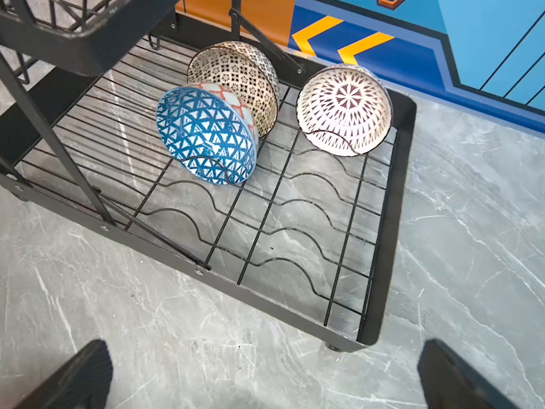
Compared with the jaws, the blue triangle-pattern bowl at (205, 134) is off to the left.
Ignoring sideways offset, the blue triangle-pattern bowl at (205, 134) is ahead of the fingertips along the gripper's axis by 23.8 centimetres.
